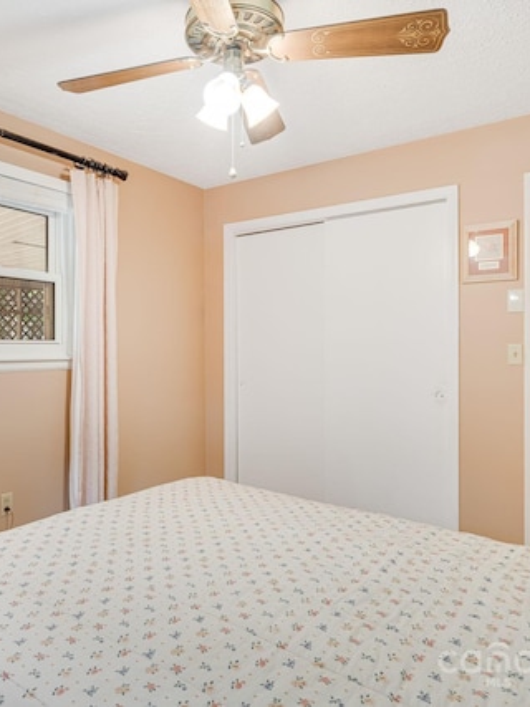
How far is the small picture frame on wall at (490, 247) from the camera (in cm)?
268.9
